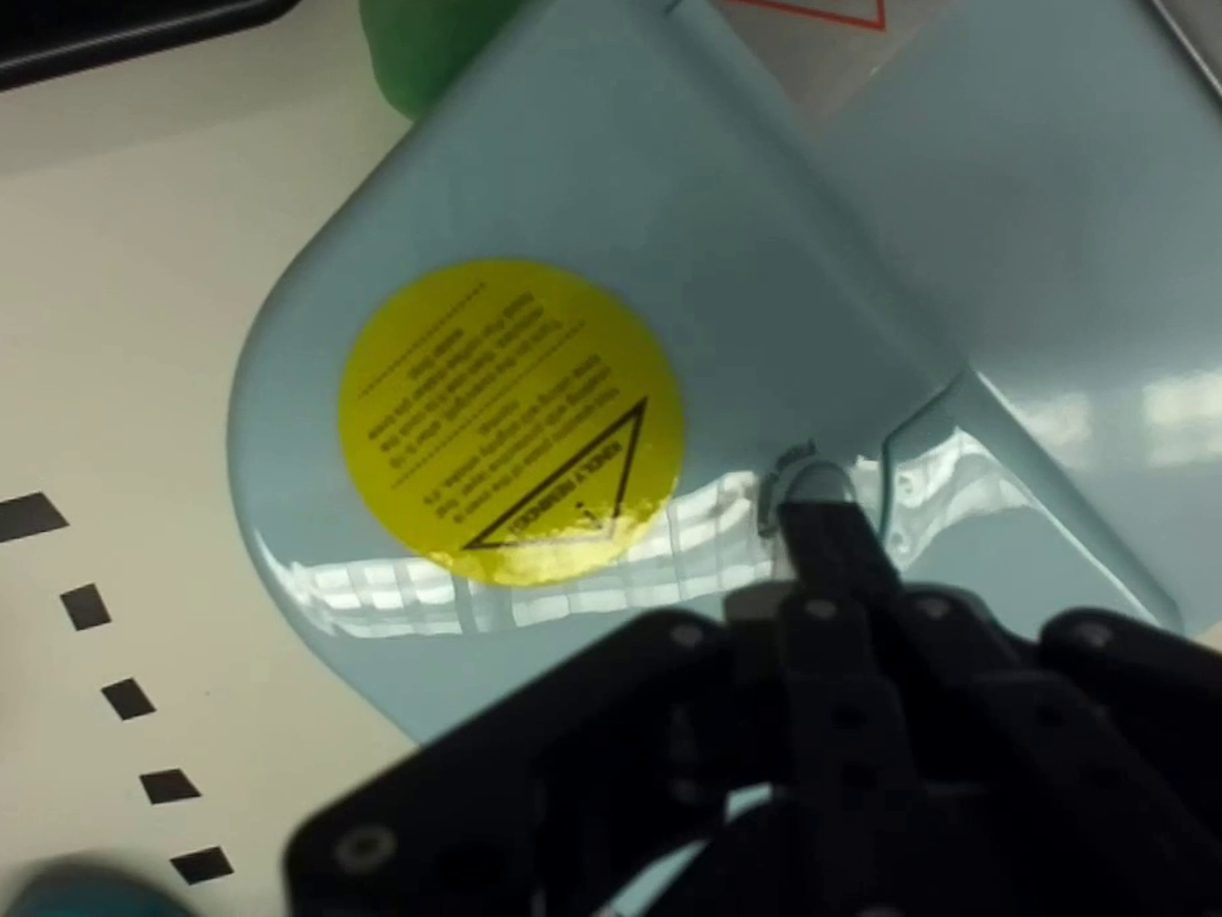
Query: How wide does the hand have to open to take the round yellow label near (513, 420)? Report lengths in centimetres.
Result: 6.4 centimetres
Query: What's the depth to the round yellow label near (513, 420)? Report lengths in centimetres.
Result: 18.0 centimetres
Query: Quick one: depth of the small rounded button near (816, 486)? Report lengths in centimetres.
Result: 17.9 centimetres
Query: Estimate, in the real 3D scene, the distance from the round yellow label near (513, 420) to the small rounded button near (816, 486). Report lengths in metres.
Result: 0.057 metres
